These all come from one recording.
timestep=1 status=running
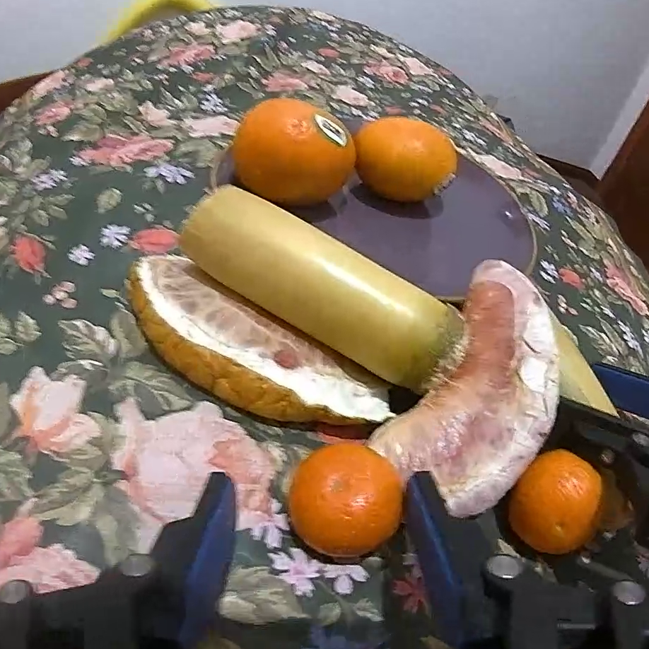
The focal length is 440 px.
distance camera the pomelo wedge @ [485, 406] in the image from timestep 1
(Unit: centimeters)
13.3 centimeters
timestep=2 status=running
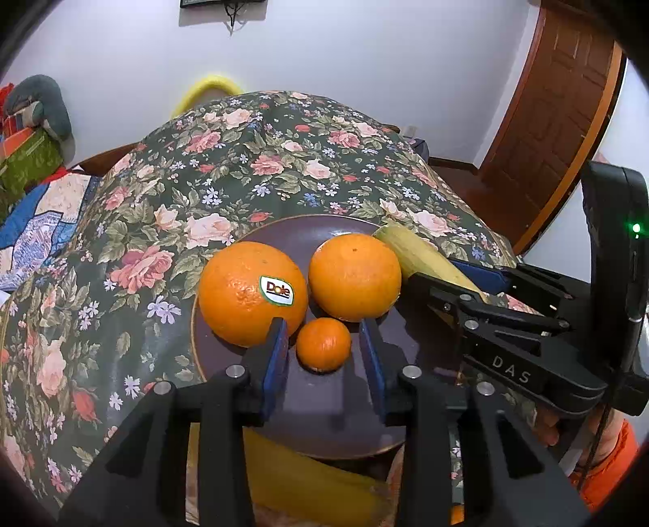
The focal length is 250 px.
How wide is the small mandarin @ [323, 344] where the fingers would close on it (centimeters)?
3.3 centimeters
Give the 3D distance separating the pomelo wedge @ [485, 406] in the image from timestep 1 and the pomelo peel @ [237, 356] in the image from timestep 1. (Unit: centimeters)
8.2 centimeters
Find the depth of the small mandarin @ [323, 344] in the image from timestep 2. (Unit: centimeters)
13.6 centimeters
